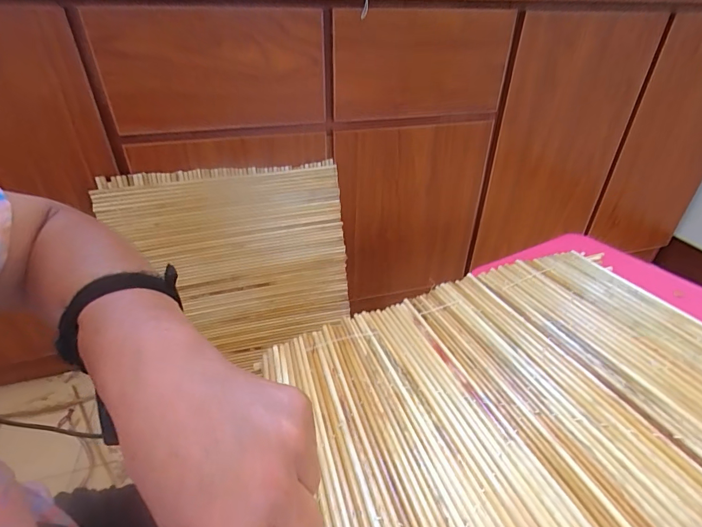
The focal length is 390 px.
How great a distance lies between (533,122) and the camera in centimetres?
105.5

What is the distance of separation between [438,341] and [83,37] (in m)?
0.671

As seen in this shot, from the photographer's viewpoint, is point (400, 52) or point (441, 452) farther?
point (400, 52)

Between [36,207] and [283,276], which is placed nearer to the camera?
[36,207]

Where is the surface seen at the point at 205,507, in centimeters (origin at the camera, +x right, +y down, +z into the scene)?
(-6.1, 10.3, 16.3)

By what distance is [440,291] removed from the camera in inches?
19.93

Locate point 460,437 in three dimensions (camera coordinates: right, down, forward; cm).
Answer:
(8.8, 13.9, 31.0)

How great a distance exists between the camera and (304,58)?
2.236ft

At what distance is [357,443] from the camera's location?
32.2 centimetres

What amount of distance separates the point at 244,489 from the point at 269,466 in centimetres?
1.3

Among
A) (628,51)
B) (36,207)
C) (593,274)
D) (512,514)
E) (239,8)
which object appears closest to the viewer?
(512,514)

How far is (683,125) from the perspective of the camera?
1.098 meters

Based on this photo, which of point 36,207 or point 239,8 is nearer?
point 36,207

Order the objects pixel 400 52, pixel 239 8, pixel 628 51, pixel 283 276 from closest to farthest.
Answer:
pixel 239 8 < pixel 400 52 < pixel 283 276 < pixel 628 51

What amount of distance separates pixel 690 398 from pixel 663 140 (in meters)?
1.116

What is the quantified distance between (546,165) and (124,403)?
1.218m

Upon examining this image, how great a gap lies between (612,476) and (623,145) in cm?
112.6

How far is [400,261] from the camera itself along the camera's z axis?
1.088 metres

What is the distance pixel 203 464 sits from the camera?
0.169 m

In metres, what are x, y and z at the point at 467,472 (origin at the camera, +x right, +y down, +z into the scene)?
(0.086, 0.154, 0.285)

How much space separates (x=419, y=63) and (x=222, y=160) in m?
0.419

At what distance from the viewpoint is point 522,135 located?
1.076 meters

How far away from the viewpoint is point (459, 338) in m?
0.419
